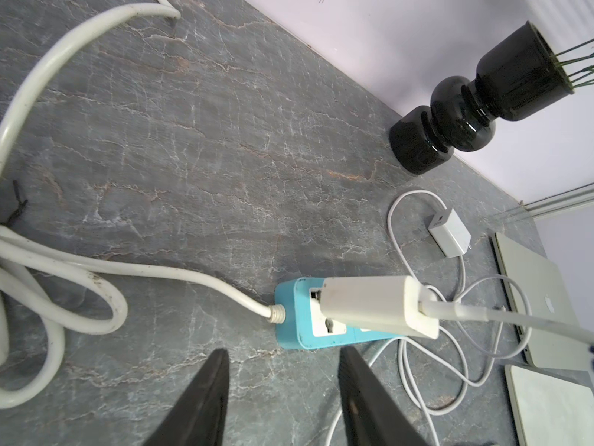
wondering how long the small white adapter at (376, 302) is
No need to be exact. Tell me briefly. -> Best guess, 0.07 metres.
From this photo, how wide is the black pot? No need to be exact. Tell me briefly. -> Around 0.09 metres across.
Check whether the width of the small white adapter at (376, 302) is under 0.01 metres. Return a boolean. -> false
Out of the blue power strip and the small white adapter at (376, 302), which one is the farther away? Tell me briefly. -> The blue power strip is the more distant one.
